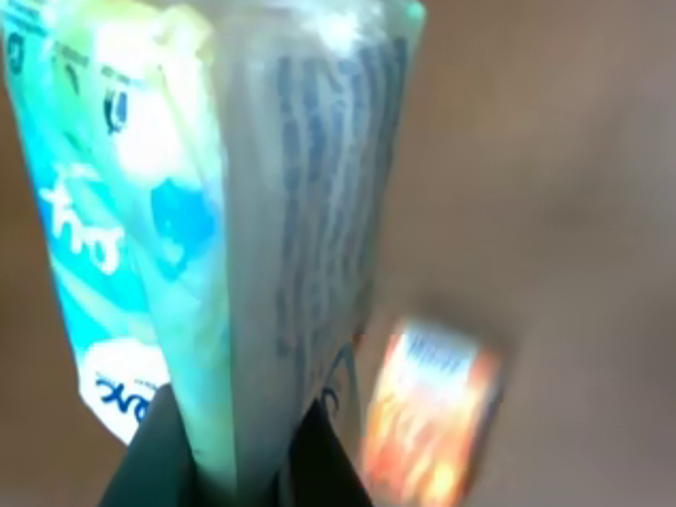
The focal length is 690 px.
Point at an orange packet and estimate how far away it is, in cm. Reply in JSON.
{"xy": [438, 386], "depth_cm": 32.7}
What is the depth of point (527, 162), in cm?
34.5
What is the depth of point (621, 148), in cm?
32.4
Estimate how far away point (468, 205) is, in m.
0.36
